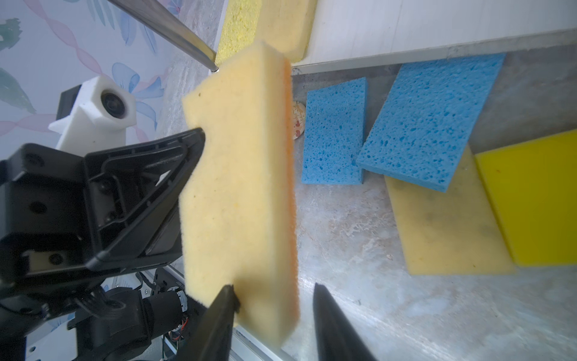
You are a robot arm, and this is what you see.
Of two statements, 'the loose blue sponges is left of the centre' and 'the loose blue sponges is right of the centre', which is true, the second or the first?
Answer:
the second
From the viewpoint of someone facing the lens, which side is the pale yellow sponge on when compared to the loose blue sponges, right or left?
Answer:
right
